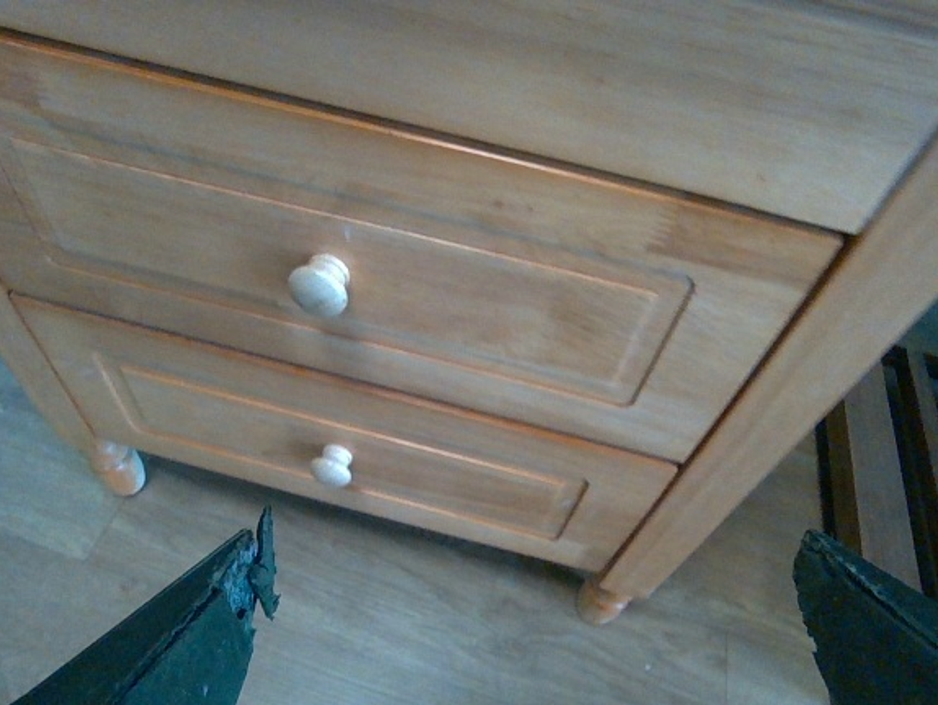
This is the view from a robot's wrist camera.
Prompt: If the right half of the photo were blacked out, could you still see the pale round drawer knob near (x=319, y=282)?
[A] no
[B] yes
Response: B

Prompt: Between saying the pale round drawer knob is on the photo's right and saying it is on the photo's left, which is accurate, the second or the first?
[A] the first
[B] the second
Response: B

